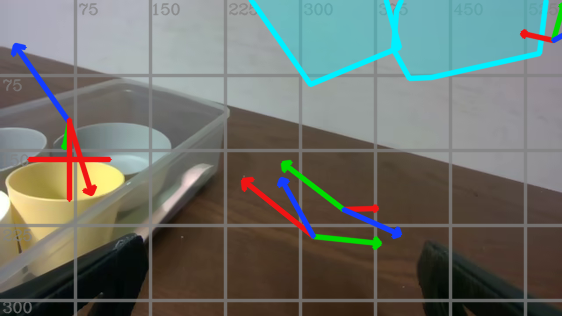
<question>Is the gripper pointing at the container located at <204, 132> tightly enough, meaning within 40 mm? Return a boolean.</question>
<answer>false</answer>
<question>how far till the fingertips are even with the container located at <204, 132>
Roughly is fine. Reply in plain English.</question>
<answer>215 mm more.</answer>
